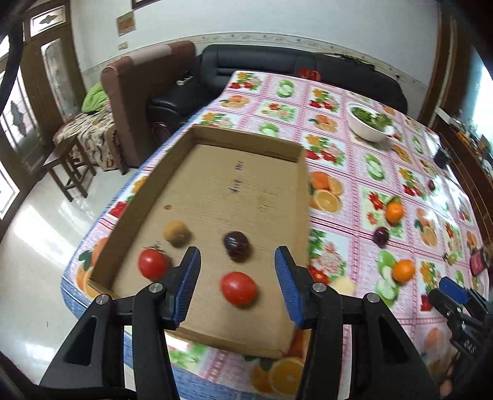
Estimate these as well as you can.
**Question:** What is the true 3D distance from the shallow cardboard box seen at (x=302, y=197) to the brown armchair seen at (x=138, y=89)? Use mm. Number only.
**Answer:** 1331

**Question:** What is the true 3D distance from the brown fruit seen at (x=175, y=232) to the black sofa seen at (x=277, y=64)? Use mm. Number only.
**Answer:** 1514

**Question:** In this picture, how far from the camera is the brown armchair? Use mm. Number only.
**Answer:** 1014

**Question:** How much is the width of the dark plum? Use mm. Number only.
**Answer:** 26

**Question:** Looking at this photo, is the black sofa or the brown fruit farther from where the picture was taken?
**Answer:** black sofa

